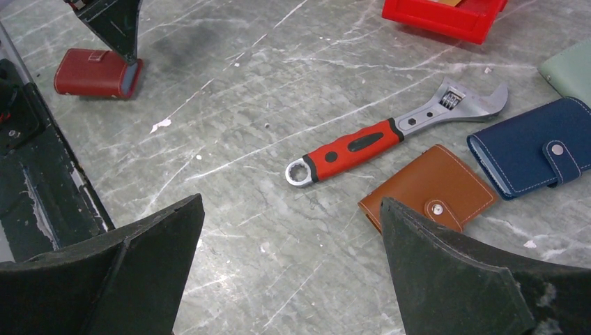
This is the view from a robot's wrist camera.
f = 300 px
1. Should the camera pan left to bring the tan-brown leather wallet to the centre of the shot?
no
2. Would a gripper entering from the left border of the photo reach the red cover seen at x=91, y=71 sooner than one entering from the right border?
yes
